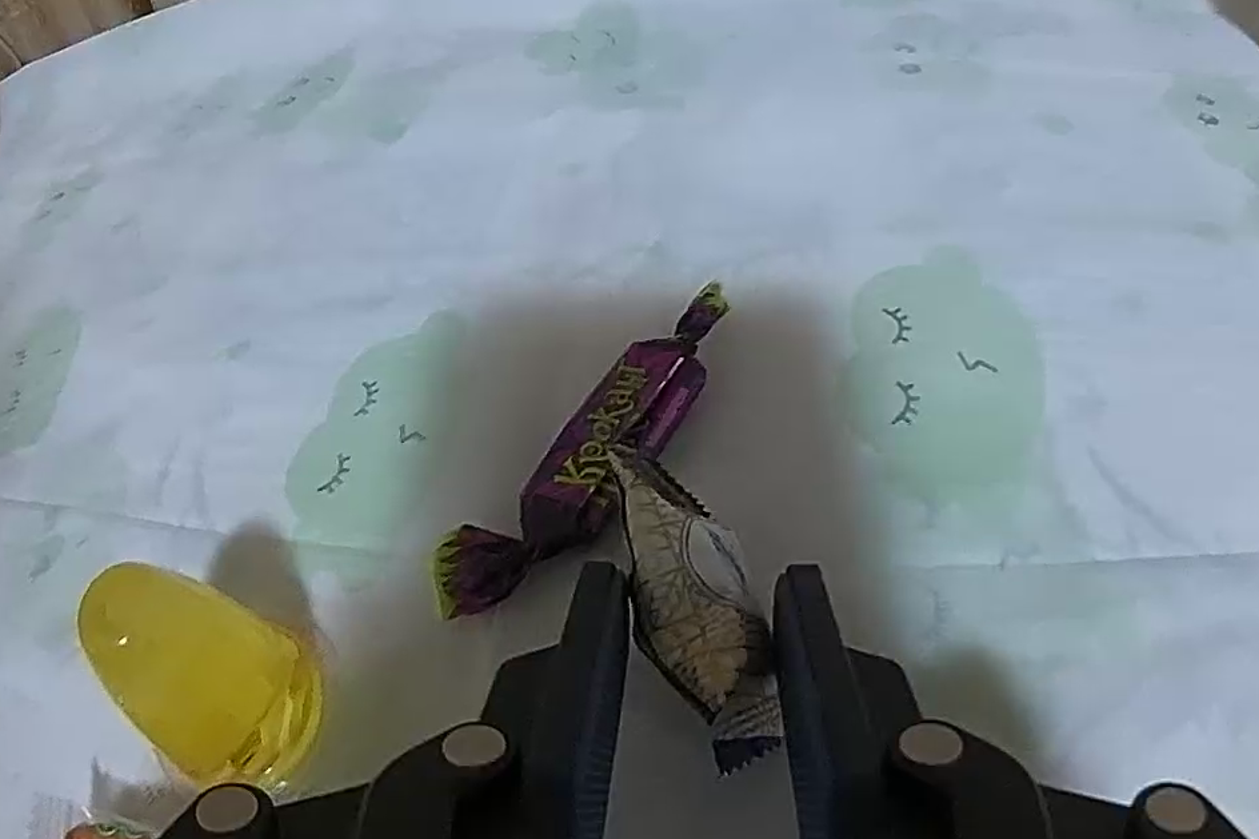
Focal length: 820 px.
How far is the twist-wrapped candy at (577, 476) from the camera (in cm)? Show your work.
Real size ≈ 7.1 cm
Edge pixels: (444, 616), (696, 353)
Apparent size = √((696 - 444)² + (616 - 353)²) = 364 px
Distance from the camera = focal length × real size / apparent size = 820 × 7.1 / 364 = 16.0 cm
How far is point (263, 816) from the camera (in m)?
0.065
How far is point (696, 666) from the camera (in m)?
0.114
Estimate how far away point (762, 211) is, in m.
0.208
